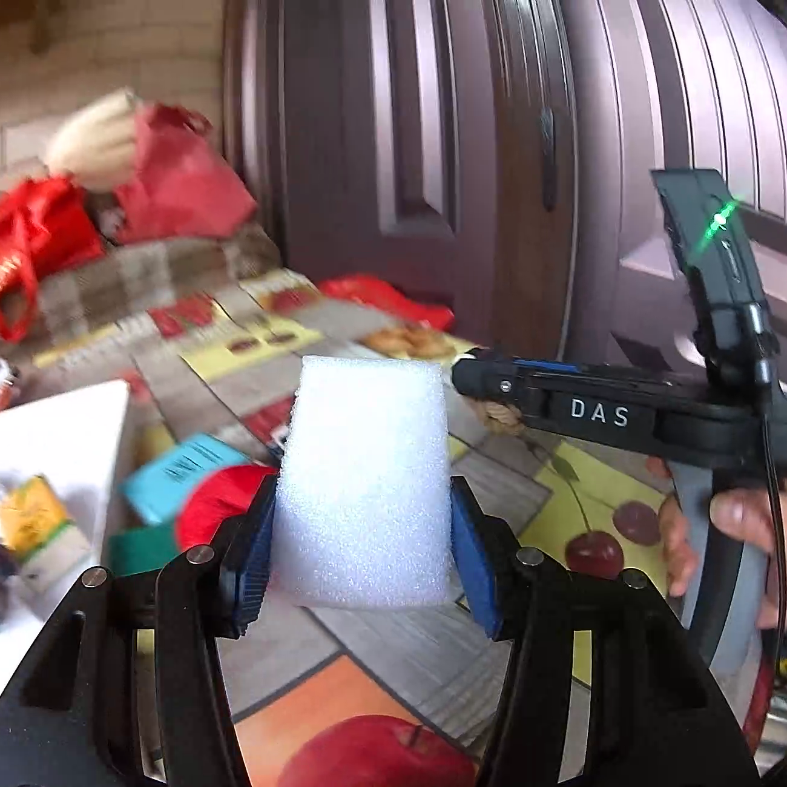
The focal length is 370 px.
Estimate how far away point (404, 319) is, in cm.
48.7
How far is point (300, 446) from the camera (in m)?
0.118
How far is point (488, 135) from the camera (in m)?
0.532
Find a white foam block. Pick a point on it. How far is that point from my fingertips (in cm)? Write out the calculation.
Where the fingertips would meet: pixel (361, 493), depth ≈ 13.1 cm
White foam block: pixel (362, 520), depth ≈ 10.3 cm
Ahead = object depth − fingertip depth = 10.3 − 13.1 = -2.8 cm
Right of the fingertips ≈ 0.0 cm
Down from the fingertips ≈ 0.1 cm
Straight-line distance = √(ahead² + right² + down²) = √((-2.8)² + 0.0² + 0.1²) = 2.8 cm
